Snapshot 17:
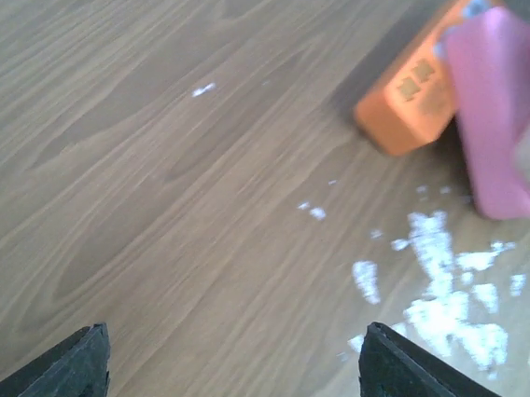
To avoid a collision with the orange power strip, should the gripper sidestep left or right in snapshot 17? left
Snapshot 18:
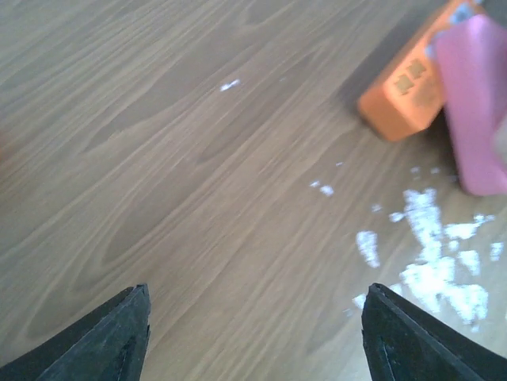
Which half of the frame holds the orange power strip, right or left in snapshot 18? right
